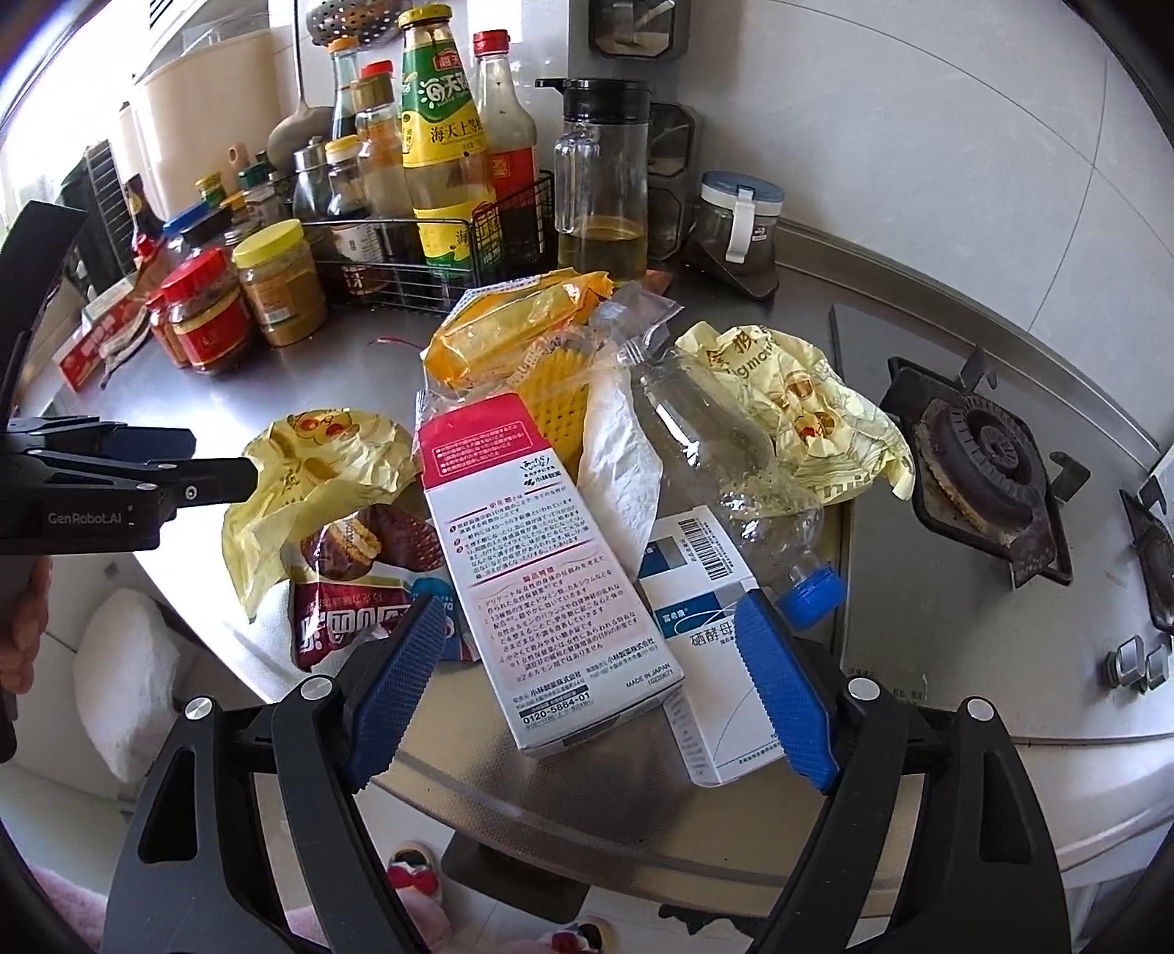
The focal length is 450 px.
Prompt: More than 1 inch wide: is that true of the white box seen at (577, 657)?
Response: Yes

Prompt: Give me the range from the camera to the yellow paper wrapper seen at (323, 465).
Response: 21.7 centimeters

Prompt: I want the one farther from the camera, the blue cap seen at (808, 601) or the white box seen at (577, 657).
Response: The blue cap

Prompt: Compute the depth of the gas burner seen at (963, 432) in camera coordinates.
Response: 24.6 centimeters

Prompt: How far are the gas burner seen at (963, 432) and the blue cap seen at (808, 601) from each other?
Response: 22.0 centimeters

